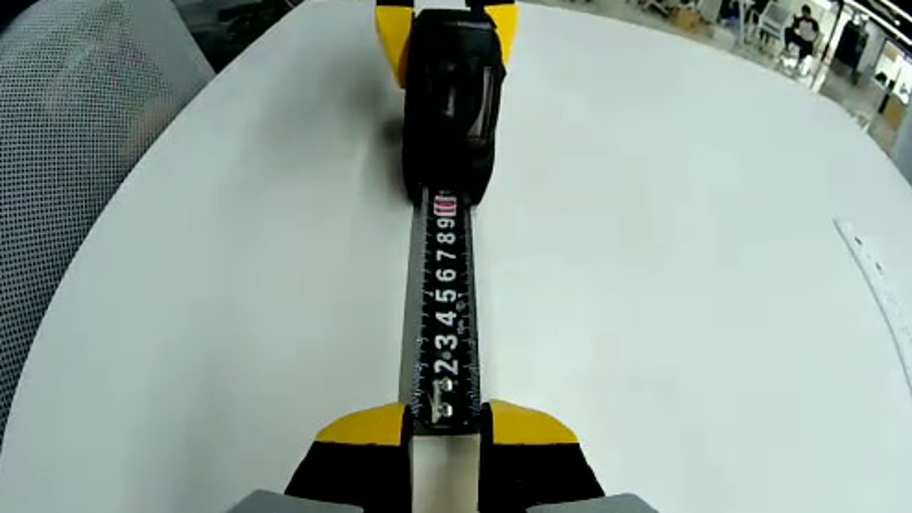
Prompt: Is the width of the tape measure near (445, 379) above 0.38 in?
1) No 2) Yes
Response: 2

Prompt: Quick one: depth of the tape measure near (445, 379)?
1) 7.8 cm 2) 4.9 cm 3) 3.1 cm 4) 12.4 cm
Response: 4

